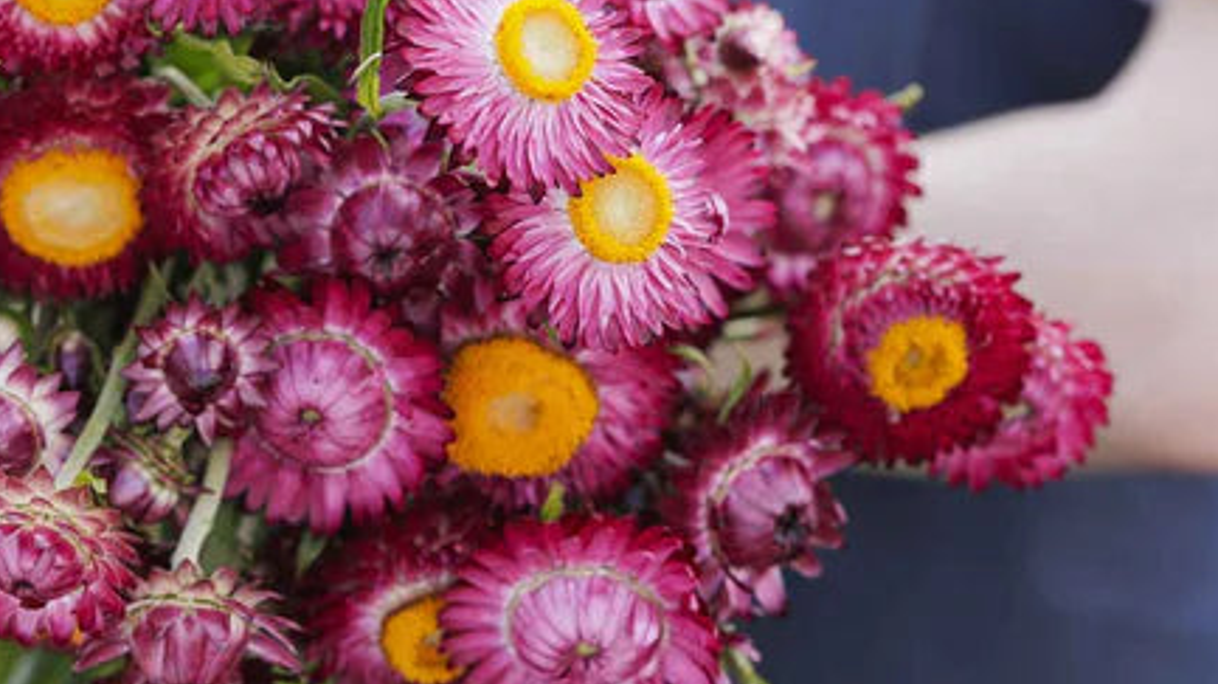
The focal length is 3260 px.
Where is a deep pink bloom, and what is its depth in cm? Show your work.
Location: (639, 229)
Edge pixels: (518, 296), (760, 161)
Span in the image = √((760 - 518)² + (296 - 161)²) = 277 px
Real span ≈ 4.7 cm
Distance from the camera = focal length × real span / span in the image = 3260 × 4.7 / 277 = 55.3 cm
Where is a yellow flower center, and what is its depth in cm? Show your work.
Location: (516, 406)
Edge pixels: (443, 395), (592, 420)
Span in the image = √((592 - 443)² + (420 - 395)²) = 151 px
Real span ≈ 2.7 cm
Distance from the camera = focal length × real span / span in the image = 3260 × 2.7 / 151 = 58.3 cm
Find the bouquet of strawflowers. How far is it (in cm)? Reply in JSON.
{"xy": [260, 184], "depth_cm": 55.3}
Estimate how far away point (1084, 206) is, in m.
0.697
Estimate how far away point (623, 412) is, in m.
0.585
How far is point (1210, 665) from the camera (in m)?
0.799
